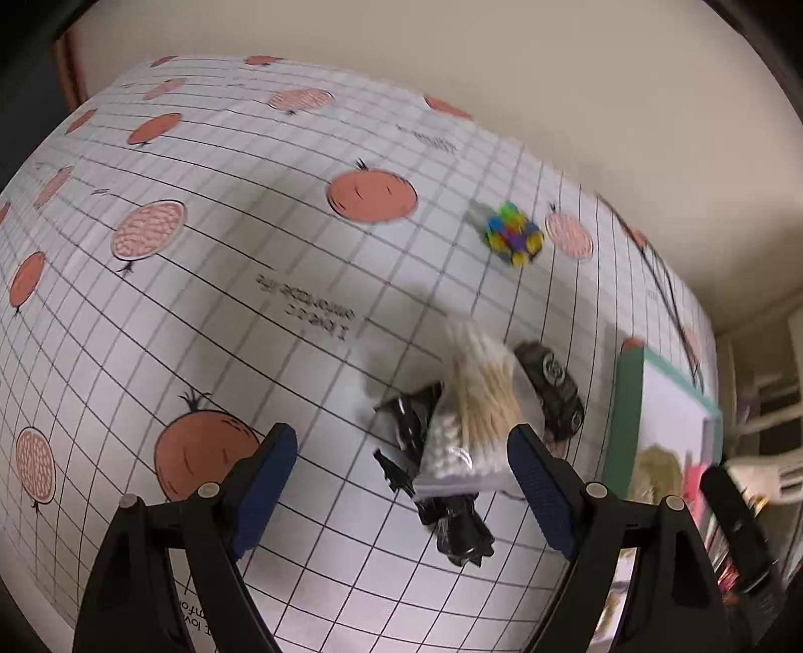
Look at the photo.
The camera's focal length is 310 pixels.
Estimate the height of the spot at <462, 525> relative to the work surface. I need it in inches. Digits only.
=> 1.0
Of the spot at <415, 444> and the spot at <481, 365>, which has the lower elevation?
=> spot at <415, 444>
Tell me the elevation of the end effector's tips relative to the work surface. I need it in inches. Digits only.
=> 1.5
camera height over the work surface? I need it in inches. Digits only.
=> 6.7
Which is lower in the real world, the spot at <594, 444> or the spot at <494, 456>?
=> spot at <594, 444>
